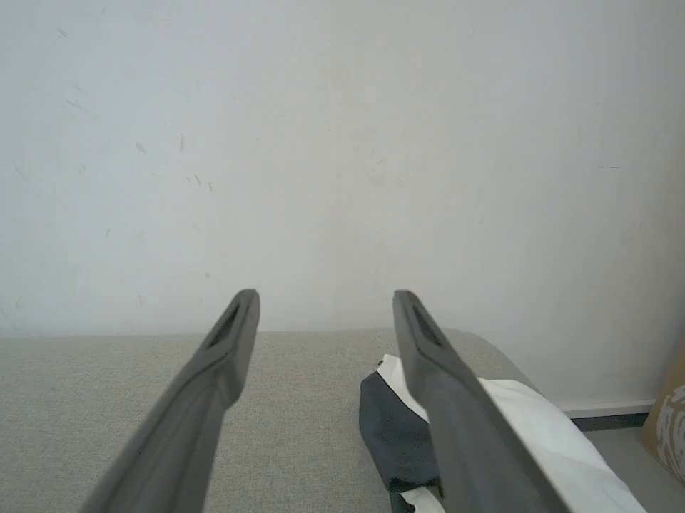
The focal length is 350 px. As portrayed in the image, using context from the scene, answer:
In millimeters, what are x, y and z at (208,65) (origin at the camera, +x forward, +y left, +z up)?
(488, 191, 272)

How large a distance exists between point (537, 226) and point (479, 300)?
0.532 ft

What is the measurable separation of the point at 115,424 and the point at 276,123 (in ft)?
1.405

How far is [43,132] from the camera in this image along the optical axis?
49.9 cm

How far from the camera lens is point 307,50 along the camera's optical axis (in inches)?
19.36

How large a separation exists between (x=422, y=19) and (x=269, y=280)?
1.516 ft

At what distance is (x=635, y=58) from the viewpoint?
0.529m

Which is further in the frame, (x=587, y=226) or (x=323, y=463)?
(x=587, y=226)

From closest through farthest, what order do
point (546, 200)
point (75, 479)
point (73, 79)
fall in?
point (75, 479) → point (73, 79) → point (546, 200)

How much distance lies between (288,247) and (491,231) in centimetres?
34.9

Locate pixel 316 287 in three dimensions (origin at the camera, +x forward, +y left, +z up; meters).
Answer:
(0.624, 0.048, -0.056)

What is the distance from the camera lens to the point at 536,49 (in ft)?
1.691

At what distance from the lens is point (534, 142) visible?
0.564 m

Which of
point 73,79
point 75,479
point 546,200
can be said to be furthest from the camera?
point 546,200

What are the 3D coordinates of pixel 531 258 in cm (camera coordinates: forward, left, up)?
(63.5, -33.4, -0.5)

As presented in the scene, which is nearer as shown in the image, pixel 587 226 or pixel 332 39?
pixel 332 39

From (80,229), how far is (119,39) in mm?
300

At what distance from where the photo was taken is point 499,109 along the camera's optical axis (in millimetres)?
542

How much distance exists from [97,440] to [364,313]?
0.441 m

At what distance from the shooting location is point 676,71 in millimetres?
539

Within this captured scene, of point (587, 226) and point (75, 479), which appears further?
point (587, 226)

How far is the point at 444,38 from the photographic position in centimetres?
50.1

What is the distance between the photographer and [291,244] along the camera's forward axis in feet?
1.948
